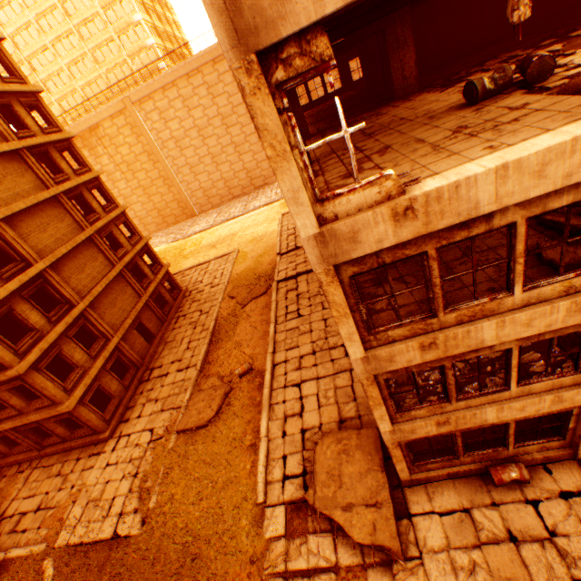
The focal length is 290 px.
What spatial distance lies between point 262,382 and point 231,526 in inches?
245

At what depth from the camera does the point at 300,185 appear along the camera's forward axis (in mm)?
4160

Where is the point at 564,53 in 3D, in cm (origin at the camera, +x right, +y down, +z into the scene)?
(764, -663, 811)

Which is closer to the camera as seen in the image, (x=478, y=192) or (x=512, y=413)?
(x=478, y=192)

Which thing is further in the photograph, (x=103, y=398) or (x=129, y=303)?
(x=129, y=303)

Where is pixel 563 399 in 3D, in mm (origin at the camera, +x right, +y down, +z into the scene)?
(6573, 2636, 7000)

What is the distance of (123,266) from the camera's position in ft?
73.9

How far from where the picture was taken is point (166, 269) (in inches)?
1090

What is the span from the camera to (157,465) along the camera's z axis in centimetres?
1434

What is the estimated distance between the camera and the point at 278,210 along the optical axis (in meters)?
36.7

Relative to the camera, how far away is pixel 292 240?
28375mm

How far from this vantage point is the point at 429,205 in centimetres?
432

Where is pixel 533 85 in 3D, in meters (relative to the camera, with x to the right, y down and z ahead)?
(5.62, -4.74, 6.72)

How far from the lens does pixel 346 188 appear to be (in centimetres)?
438

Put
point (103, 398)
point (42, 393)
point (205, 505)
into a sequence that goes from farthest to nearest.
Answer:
point (103, 398) → point (42, 393) → point (205, 505)

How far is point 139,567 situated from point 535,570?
521 inches

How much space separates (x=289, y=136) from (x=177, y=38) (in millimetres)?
72950

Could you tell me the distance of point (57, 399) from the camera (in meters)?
15.6

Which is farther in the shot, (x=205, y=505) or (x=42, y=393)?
(x=42, y=393)

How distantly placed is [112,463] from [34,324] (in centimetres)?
855

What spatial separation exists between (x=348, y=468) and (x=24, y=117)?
27.4 meters

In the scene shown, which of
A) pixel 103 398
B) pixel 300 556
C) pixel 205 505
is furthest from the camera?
pixel 103 398

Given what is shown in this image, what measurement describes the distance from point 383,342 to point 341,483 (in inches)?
260
